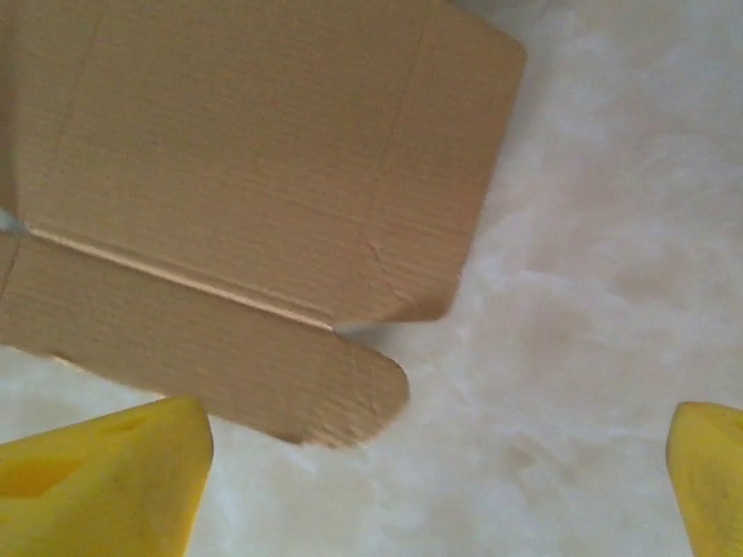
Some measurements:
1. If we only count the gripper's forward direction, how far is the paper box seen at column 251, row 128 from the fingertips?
16.3 cm.
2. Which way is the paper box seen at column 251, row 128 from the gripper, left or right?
Left.
